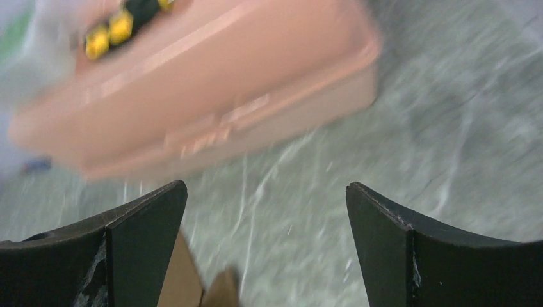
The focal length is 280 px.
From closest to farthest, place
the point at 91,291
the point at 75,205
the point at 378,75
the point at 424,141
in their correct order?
the point at 91,291
the point at 424,141
the point at 378,75
the point at 75,205

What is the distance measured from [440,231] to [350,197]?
0.063 meters

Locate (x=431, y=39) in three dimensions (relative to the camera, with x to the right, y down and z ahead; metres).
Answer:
(0.204, -0.148, 0.363)

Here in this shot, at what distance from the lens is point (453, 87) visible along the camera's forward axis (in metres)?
0.328

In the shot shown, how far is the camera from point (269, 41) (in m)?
0.239

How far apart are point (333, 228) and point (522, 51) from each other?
29.4 cm

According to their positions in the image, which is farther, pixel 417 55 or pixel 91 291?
pixel 417 55

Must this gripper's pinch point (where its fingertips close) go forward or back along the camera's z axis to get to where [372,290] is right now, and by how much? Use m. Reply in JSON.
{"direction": "back", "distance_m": 0.040}

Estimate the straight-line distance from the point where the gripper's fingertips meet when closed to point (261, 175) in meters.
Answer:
0.248

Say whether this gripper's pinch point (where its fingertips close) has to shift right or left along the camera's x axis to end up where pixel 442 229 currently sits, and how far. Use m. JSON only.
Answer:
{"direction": "right", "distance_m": 0.054}

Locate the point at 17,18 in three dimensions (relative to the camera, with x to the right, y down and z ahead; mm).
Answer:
(-267, -138, 284)

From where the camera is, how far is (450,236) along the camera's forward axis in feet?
0.231

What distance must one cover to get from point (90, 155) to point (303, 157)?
274 mm

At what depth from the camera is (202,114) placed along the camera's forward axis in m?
0.302

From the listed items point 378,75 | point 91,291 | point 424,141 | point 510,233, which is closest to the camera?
point 91,291

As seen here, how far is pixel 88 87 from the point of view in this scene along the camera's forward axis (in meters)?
0.273

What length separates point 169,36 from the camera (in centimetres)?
24.6

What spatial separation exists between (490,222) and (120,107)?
38.5 cm

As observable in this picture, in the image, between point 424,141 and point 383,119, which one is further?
point 383,119

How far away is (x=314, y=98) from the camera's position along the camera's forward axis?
0.304 meters

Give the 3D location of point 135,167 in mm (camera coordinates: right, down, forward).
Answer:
(-186, 20, 364)

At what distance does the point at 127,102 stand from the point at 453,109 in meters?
0.357

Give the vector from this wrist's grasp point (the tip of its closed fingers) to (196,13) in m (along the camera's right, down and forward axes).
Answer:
(-0.063, -0.138, 0.089)

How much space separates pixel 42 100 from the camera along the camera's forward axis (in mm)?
296

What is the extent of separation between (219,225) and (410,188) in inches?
9.97

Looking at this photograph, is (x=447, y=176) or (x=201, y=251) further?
(x=201, y=251)

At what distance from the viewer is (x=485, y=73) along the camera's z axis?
1.049ft
